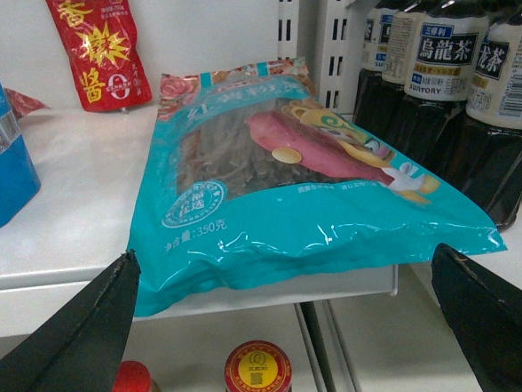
With the gripper as reference, the teal snack bag near (296, 188) sits to the right.
The gripper is lined up with the red sauce pouch near (98, 45) once it moves 0.197 m to the left and 0.000 m up.
The depth of the teal snack bag near (296, 188) is 0.212 m.
The gripper's remaining advance to be level with the red sauce pouch near (98, 45) is 0.394 m.
